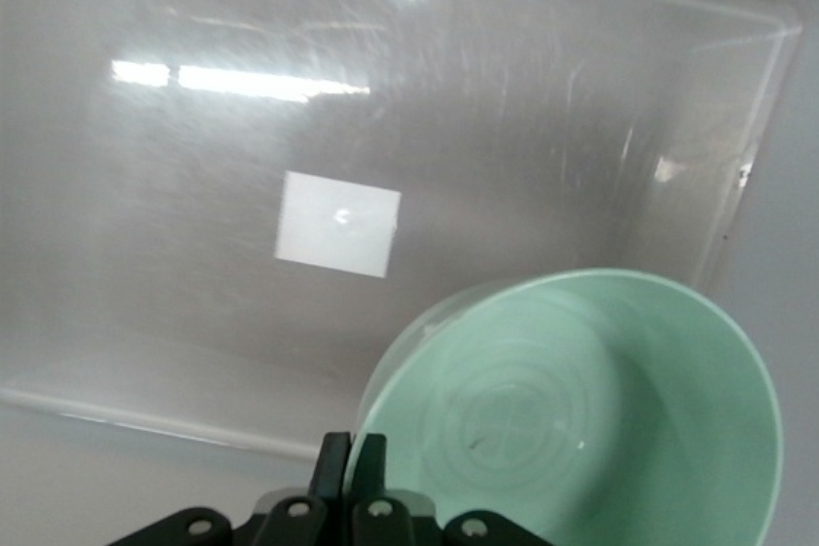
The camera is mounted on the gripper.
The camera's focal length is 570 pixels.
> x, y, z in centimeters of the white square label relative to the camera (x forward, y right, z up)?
(22.9, -2.1, 2.1)
